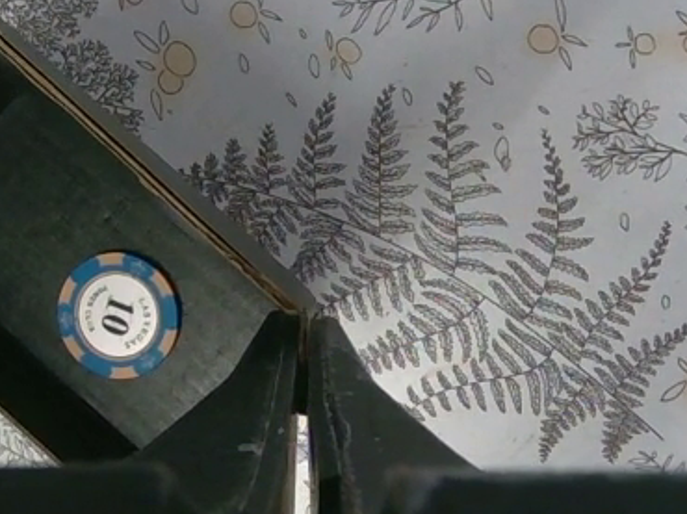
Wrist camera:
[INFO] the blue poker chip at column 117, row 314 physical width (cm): 3.9
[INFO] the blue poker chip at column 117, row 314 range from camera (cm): 24.9
